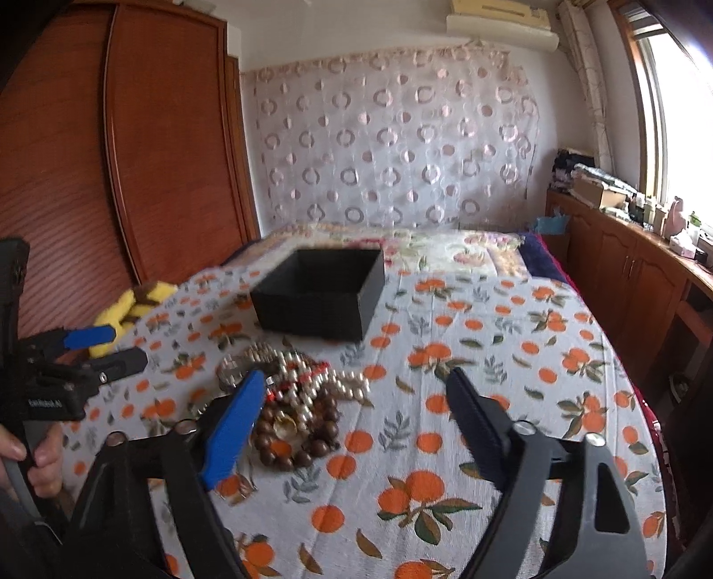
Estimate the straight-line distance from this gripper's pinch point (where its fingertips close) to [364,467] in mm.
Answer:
90

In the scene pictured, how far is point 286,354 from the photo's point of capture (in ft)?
0.837

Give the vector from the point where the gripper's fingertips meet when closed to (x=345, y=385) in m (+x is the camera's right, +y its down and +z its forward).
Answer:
(-0.010, 0.038, 0.105)

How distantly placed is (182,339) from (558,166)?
7.900 ft

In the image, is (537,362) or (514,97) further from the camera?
(514,97)

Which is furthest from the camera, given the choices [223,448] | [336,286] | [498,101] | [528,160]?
[528,160]

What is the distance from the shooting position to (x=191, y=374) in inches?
10.22

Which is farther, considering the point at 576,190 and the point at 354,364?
the point at 576,190

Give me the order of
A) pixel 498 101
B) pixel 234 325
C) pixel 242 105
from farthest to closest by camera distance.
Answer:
pixel 242 105, pixel 498 101, pixel 234 325

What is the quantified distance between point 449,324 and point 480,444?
0.238m

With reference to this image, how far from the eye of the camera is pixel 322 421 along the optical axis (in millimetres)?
198

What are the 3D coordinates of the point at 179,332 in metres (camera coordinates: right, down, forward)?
(-0.249, 0.046, 0.331)

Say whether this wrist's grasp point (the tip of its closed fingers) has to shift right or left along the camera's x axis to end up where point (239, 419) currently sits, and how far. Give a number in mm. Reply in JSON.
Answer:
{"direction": "left", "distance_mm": 43}

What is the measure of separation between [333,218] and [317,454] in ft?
7.334

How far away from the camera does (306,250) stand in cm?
38.5

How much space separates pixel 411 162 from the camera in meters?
1.880

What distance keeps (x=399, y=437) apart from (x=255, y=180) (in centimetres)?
250.9

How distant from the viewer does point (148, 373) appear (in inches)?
10.17

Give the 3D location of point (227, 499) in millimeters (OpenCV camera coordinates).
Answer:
(-92, 143, 143)

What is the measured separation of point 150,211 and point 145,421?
0.926 metres

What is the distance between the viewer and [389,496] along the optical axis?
146mm

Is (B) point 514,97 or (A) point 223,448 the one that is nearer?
(A) point 223,448

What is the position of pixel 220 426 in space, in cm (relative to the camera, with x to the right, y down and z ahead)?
(-4.3, 4.0, 7.3)

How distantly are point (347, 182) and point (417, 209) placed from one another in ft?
1.968

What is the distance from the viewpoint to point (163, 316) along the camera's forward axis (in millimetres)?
374

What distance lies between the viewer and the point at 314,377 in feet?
0.730

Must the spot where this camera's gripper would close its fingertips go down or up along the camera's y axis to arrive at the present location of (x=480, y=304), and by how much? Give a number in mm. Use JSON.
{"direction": "up", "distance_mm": 31}
